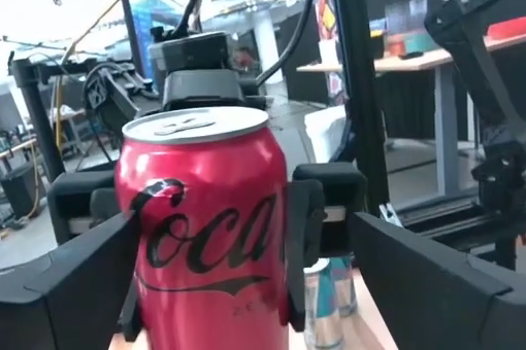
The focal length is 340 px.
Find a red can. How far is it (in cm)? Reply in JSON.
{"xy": [202, 165], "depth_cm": 9.9}
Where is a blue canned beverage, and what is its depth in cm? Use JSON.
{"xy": [341, 266], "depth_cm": 47.3}
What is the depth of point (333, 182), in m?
0.191
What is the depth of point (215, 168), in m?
0.099
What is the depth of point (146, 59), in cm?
75.3
